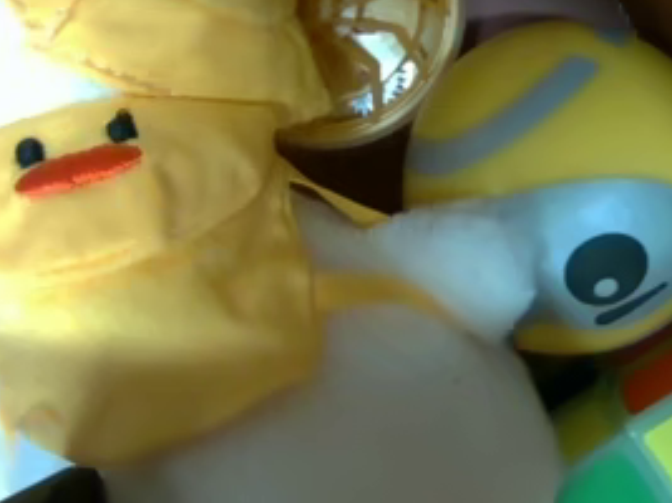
Please identify which of the spot at pixel (134, 406) and the spot at pixel (627, 338) is nearest the camera.
the spot at pixel (134, 406)
Distance of the spot at pixel (461, 318) from the lens?
approximately 112 mm
I want to know how far the spot at pixel (434, 295) is from the camera.
approximately 112 mm
Straight-line distance, the spot at pixel (280, 474) to the spot at pixel (227, 51)?
approximately 54 mm
What depth would a depth sensor at the camera report for the spot at pixel (227, 51)?
approximately 112 mm
Measure the straight-line distance from the spot at pixel (627, 338) to the spot at pixel (290, 210).
approximately 56 mm
What's the depth to the spot at pixel (290, 210)?
approximately 115 mm
